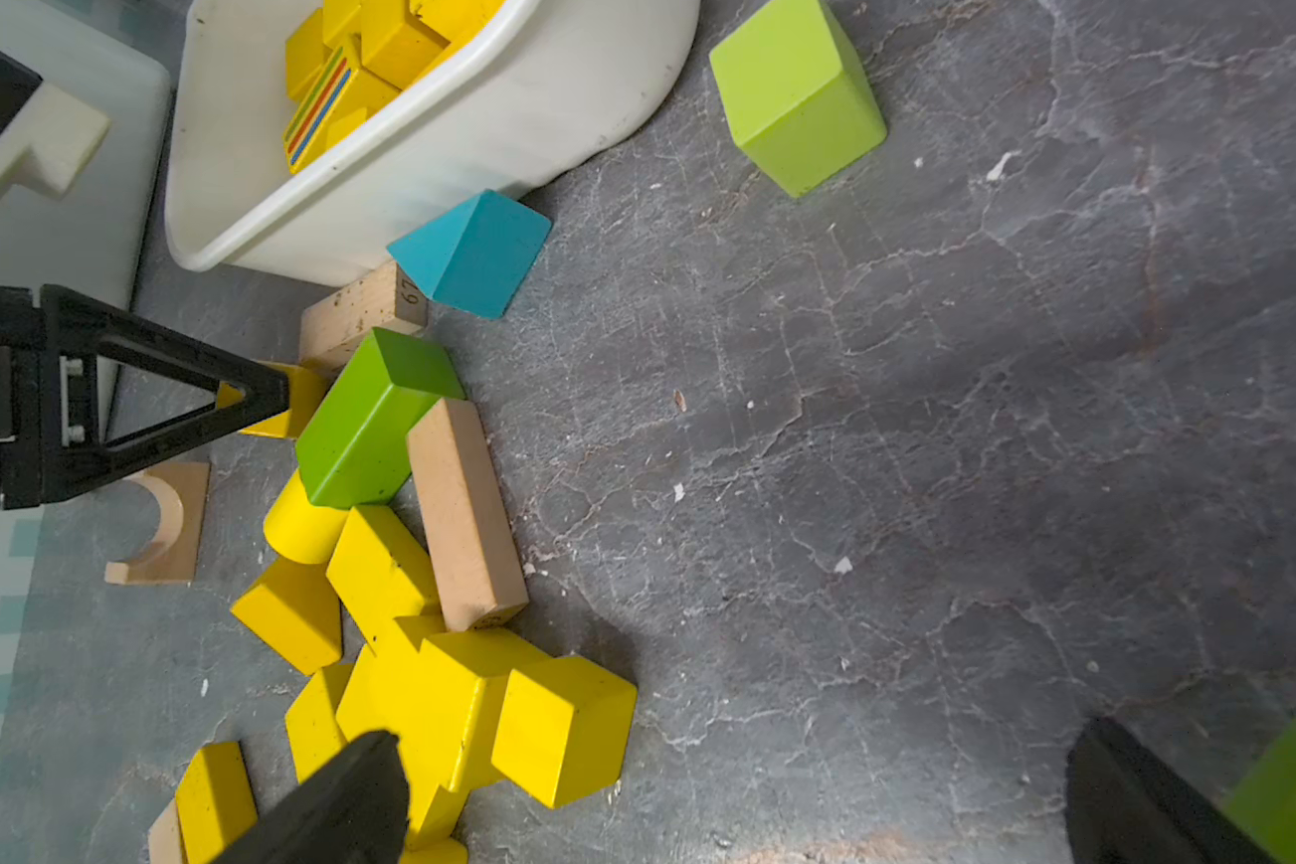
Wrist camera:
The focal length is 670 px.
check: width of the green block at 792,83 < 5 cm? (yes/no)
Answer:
Yes
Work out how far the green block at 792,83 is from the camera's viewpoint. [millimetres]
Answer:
Approx. 156 mm
